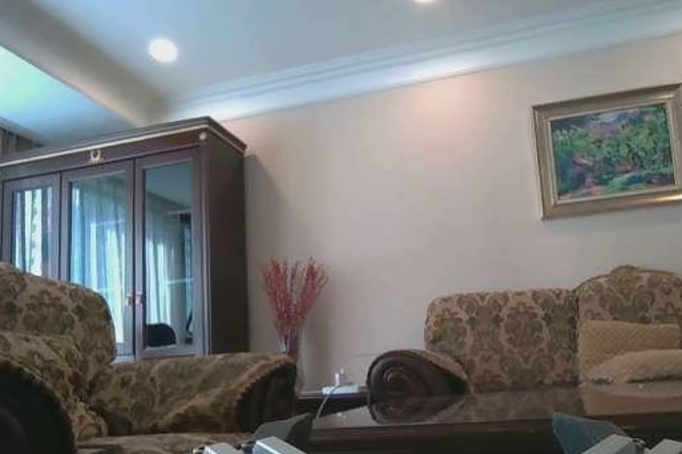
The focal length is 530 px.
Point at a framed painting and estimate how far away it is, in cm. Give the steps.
Pixel: (613, 150)
Edge pixels: (607, 95), (620, 208)
Apparent span = √((620 - 607)² + (208 - 95)²) = 114 px
Physical span ≈ 62.9 cm
Distance = focal length · physical span / apparent span = 530 · 62.9 / 114 = 292.4 cm
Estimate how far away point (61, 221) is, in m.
3.09
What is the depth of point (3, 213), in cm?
323.0
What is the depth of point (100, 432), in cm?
142.4
